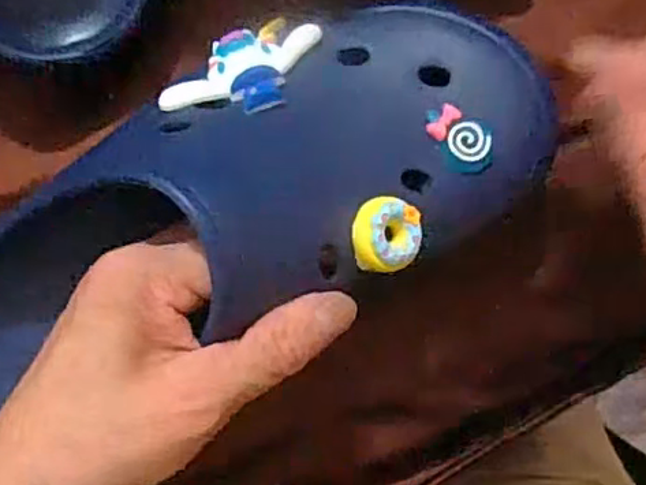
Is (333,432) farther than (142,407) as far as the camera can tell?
Yes

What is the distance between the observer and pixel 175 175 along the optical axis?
255mm

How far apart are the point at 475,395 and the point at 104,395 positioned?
167mm

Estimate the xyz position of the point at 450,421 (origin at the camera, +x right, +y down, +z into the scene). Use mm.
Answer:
(52, 74, 325)

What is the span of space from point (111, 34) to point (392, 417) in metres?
0.185

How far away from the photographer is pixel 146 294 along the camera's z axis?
22.2 cm

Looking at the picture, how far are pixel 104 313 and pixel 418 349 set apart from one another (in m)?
0.141

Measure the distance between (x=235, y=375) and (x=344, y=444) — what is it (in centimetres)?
10.8

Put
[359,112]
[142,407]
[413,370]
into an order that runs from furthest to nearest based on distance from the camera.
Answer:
[413,370] → [359,112] → [142,407]

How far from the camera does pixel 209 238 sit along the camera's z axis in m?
0.220

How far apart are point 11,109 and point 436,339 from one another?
0.198 m

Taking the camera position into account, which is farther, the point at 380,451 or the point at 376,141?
the point at 380,451

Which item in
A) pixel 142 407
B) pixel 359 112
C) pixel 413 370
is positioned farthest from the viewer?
pixel 413 370

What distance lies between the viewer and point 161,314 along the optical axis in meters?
0.224

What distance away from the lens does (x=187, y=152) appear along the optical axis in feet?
0.847

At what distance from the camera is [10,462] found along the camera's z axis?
0.216 meters

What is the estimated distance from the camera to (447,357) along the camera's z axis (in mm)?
320

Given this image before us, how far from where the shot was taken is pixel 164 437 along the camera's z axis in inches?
8.55

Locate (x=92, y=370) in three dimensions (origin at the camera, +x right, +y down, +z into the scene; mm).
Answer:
(-65, 36, 217)

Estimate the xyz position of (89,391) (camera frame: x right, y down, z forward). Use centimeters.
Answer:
(-6.5, 4.1, 21.5)

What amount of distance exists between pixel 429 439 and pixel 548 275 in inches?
3.25

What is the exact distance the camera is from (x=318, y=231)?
27.4 centimetres

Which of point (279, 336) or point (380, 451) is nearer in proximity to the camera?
point (279, 336)
